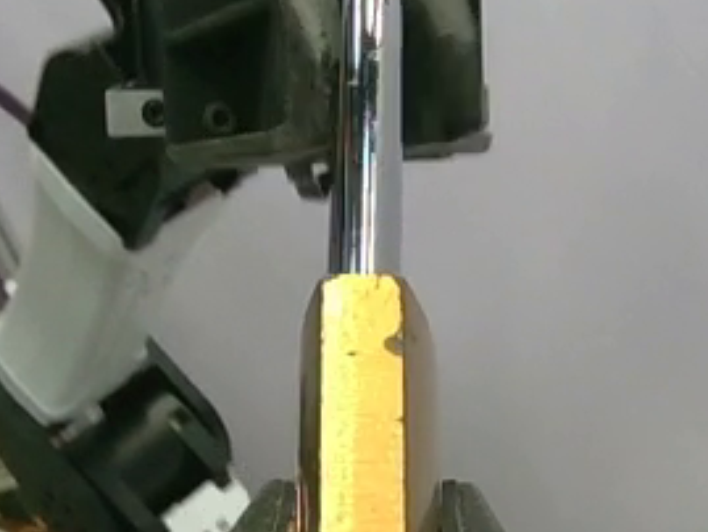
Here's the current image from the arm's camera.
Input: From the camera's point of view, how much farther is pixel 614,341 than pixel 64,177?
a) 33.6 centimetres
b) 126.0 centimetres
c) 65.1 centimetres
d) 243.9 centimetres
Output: a)
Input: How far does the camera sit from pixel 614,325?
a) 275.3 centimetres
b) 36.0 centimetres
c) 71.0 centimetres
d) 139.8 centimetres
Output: c)
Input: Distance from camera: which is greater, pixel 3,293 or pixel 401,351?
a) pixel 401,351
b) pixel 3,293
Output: b)
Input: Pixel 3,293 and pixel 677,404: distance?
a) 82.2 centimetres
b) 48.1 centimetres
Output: b)
